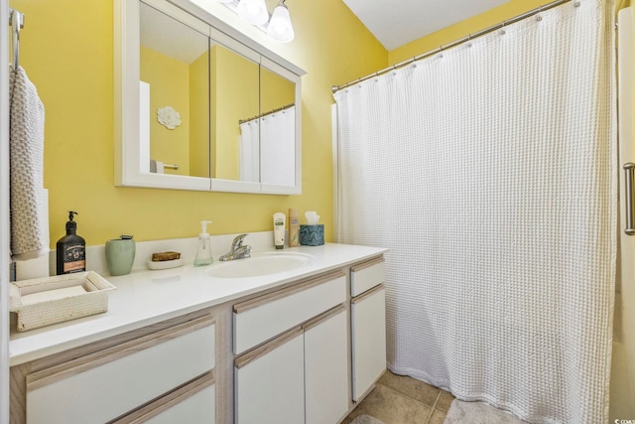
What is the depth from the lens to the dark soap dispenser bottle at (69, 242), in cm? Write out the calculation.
Opposite edges: (71, 210), (71, 273)
Real size across the view ≈ 18.7 cm
Size in pixels = 273 - 210 = 63 px
Focal length ≈ 260 px
Depth = focal length * real size / size in pixels = 260 * 18.7 / 63 = 77.2 cm
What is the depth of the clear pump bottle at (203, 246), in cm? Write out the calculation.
Opposite edges: (203, 220), (203, 266)
Real size across the view ≈ 18.8 cm
Size in pixels = 266 - 220 = 46 px
Depth = focal length * real size / size in pixels = 260 * 18.8 / 46 = 106.3 cm
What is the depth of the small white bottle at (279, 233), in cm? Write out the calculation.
Opposite edges: (279, 212), (279, 249)
Real size across the view ≈ 20.5 cm
Size in pixels = 249 - 212 = 37 px
Depth = focal length * real size / size in pixels = 260 * 20.5 / 37 = 144.1 cm
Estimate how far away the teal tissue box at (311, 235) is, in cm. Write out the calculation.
Opposite edges: (299, 235), (324, 235)
Real size across the view ≈ 15.2 cm
Size in pixels = 324 - 299 = 25 px
Depth = focal length * real size / size in pixels = 260 * 15.2 / 25 = 158.1 cm
